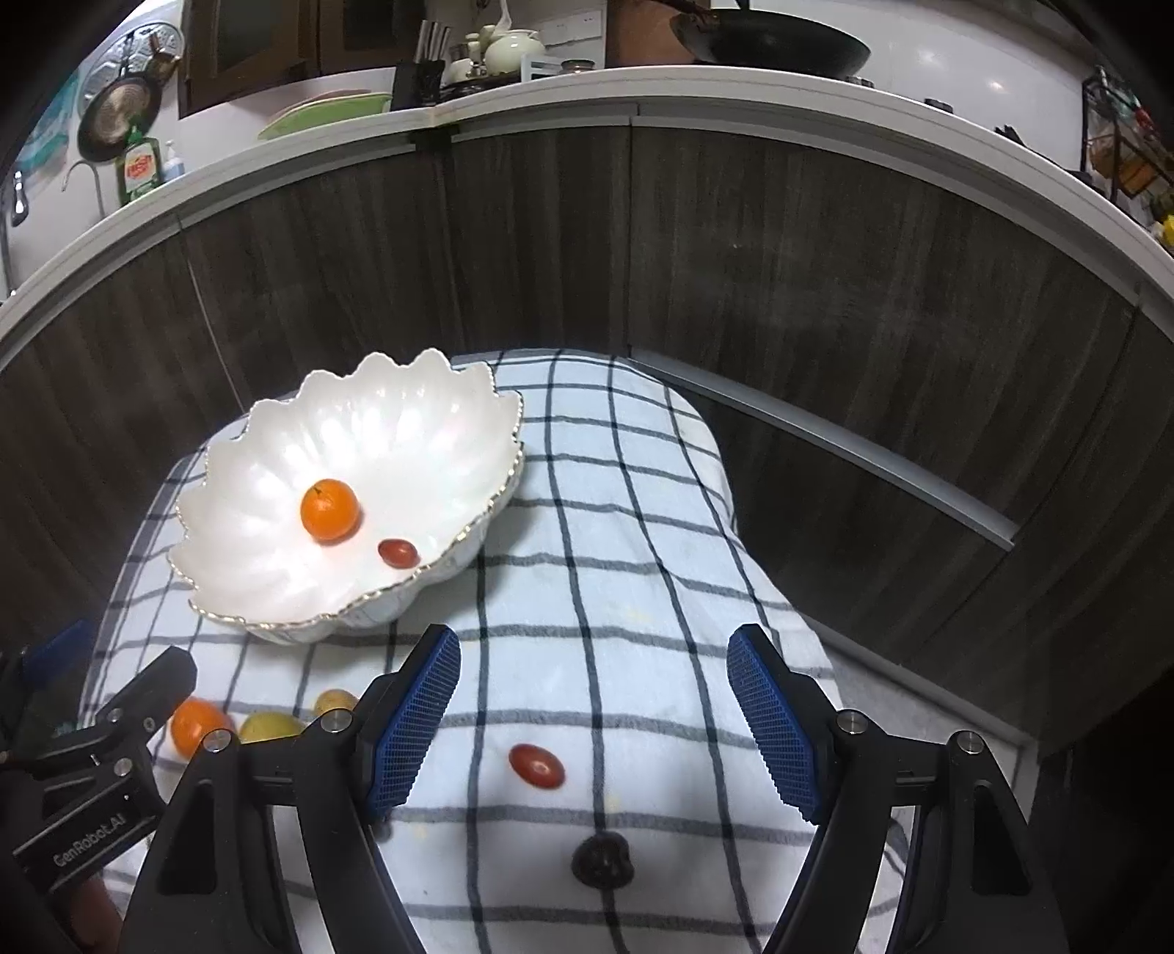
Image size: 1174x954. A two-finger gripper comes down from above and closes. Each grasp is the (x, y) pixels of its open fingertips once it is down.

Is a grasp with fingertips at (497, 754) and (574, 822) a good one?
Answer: No

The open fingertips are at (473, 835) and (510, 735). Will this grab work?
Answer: No

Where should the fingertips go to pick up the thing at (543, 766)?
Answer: [[523, 803], [553, 732]]

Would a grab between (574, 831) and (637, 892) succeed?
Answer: Yes

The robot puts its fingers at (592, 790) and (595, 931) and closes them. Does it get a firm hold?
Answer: Yes

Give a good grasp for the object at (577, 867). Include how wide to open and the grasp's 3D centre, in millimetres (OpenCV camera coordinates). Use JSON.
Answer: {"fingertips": [[550, 858], [657, 861]], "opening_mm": 49, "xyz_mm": [5, 160, 159]}

